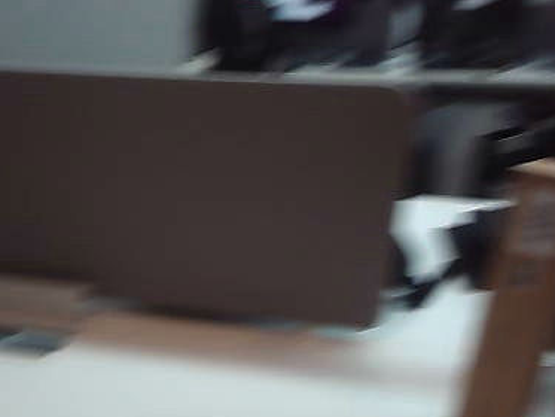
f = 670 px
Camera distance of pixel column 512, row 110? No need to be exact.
353 cm

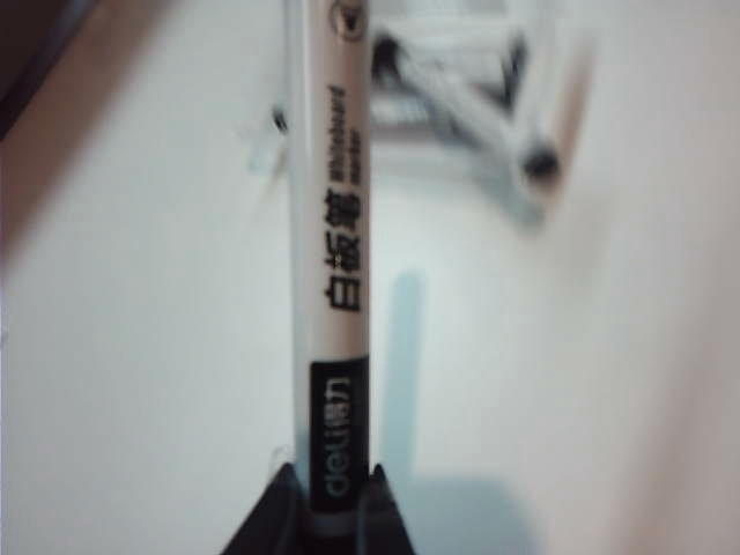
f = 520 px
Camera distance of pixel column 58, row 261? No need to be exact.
35 cm

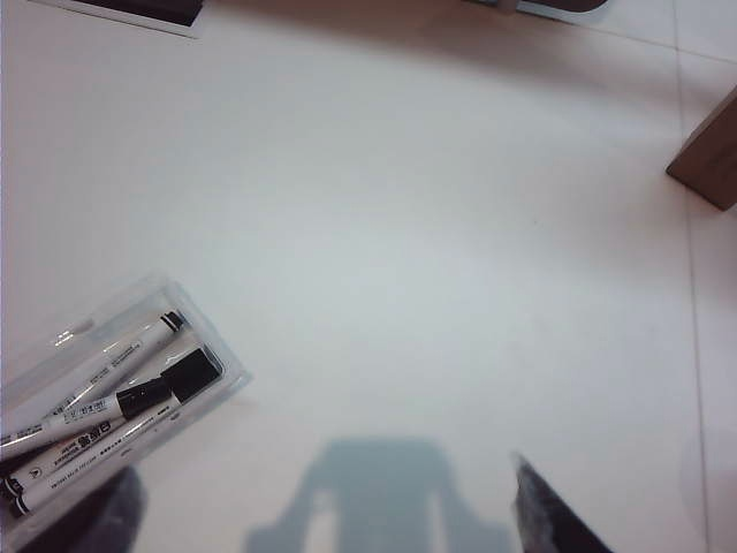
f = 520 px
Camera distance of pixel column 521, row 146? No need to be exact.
51 cm

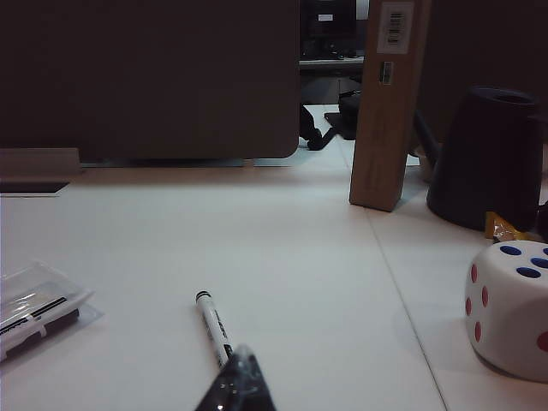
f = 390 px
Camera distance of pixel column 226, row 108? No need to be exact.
72 cm

